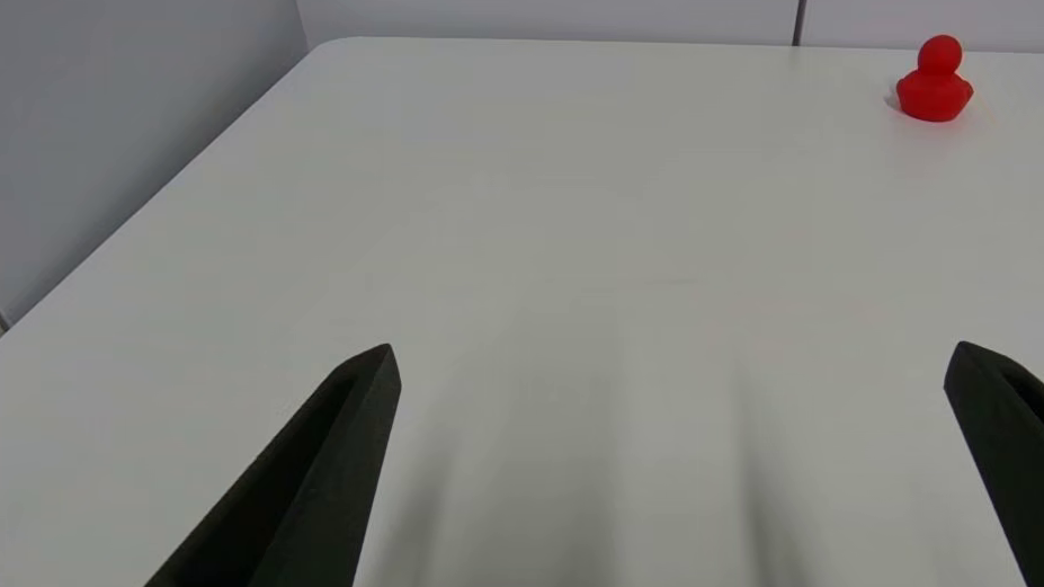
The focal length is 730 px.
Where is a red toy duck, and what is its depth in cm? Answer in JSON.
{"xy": [935, 92], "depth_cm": 45.5}
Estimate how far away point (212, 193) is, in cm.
38.3
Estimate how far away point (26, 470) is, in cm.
23.6
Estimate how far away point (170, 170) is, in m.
0.407
